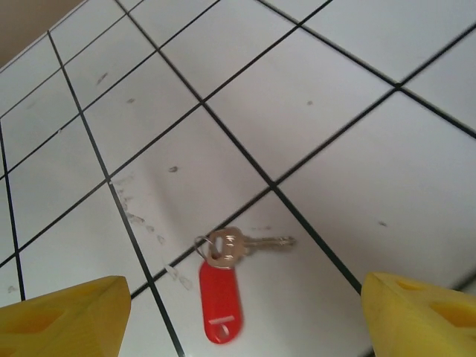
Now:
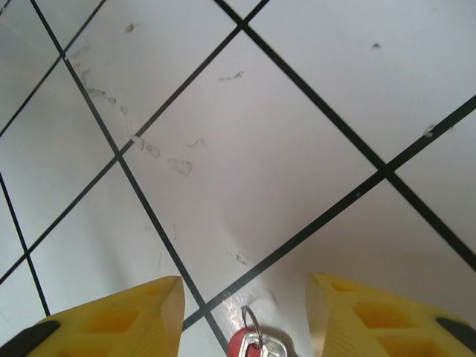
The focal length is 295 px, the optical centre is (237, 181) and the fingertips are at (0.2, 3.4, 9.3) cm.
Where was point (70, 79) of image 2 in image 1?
[111, 202]
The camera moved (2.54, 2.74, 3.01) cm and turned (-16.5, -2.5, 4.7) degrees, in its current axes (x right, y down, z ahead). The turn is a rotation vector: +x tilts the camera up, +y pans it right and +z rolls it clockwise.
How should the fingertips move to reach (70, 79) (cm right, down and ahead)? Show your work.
Same point in image 1: (111, 202)
Lens distortion: small
With the camera's turn undone = (111, 202) rotated by (16.5, 2.5, -4.7) degrees = (123, 126)
Shift in x = 123 − 70 = 53 px
Pixels from centre = 123 − 237 = -114 px
Depth = (focal length × move right − pixels from centre × move ahead) / shift = (295 × 2.54 − (-114) × 3.01) / 53 = (749.3 − (-343.14)) / 53 = 1092.44 / 53 = 20.6 cm
Right of the camera ≈ -11.9 cm
Down from the camera ≈ -7.2 cm
Offset = (right, down, depth) − fingertips = (-11.9, -7.2, 20.6) − (0.2, 3.4, 9.3) = (-12.1, -10.6, 11.3) cm
If I closed now, would that point be between the fingertips? no
